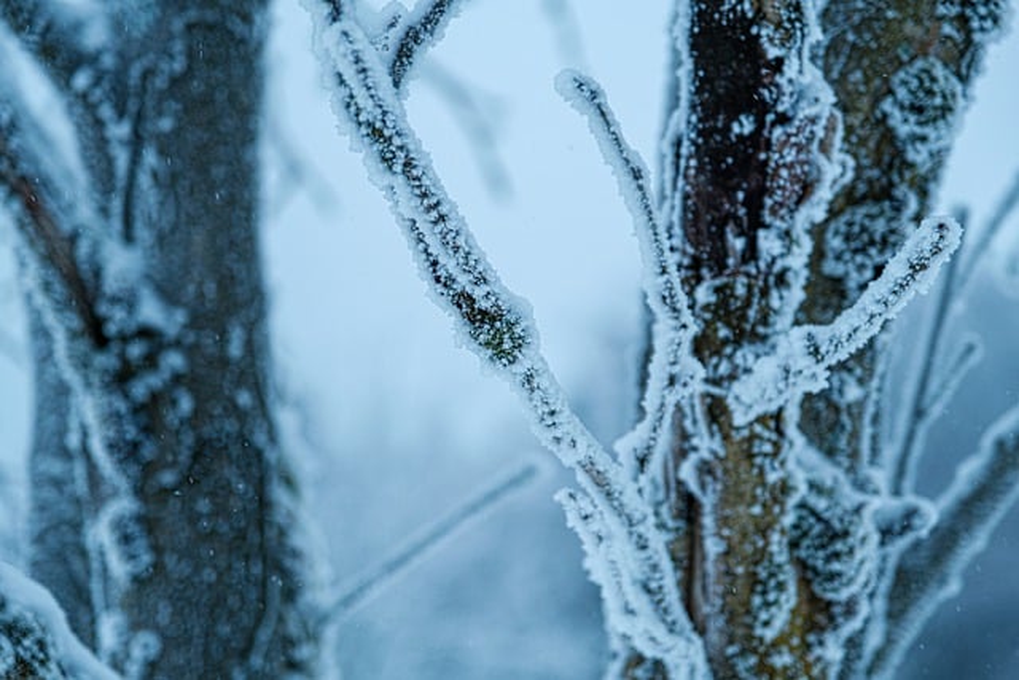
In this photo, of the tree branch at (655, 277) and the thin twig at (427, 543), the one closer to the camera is the tree branch.
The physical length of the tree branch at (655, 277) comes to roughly 20 centimeters.
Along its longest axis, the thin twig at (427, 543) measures 20 centimeters.
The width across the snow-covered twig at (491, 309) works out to 3 centimeters.
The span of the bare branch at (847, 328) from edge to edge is 2 centimeters.
